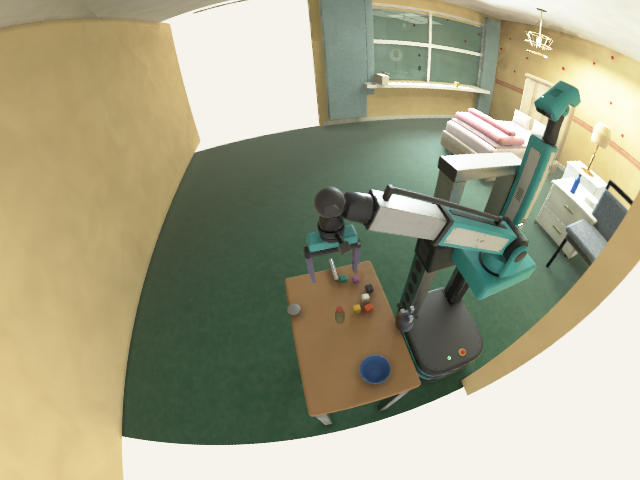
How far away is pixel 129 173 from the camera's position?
2.135m

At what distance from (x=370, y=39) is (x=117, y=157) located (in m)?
4.185

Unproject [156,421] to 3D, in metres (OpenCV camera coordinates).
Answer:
(-1.179, 1.309, 1.226)

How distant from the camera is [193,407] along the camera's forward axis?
1.339 meters

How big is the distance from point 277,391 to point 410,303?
3.334 feet

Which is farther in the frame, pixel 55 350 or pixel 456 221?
pixel 55 350

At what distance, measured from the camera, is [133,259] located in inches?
80.85

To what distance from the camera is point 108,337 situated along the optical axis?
4.650 ft

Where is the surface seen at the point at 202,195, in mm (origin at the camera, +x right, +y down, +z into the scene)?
(-1603, -607, 3174)

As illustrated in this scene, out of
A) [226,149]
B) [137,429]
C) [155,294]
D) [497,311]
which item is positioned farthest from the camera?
[226,149]

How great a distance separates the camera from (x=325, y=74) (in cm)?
376.7

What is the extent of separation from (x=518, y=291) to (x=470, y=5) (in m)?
5.098

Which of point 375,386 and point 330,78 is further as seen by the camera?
point 330,78

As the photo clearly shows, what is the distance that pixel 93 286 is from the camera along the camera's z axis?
1398mm

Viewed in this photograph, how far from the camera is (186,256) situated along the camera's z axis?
2.377m

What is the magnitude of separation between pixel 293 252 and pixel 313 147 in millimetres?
2237

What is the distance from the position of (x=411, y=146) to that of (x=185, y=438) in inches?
177.73

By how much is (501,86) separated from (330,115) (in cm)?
426.2

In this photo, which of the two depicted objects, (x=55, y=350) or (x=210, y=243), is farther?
(x=210, y=243)

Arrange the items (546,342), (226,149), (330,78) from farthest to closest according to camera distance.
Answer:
1. (226,149)
2. (330,78)
3. (546,342)

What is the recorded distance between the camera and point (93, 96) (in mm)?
1415

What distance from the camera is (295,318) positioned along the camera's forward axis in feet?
3.173

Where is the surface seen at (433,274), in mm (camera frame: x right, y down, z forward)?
(551, 168, 1141)
